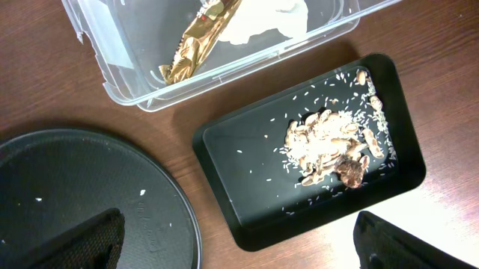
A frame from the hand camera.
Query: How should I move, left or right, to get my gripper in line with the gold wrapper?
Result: left
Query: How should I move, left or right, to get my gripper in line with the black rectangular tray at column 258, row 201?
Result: right
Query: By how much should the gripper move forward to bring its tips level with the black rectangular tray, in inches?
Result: 8.3
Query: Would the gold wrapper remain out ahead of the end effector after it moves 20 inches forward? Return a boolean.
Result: false
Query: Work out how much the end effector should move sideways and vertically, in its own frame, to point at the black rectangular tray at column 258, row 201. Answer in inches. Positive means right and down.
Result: [1.2, 6.6]
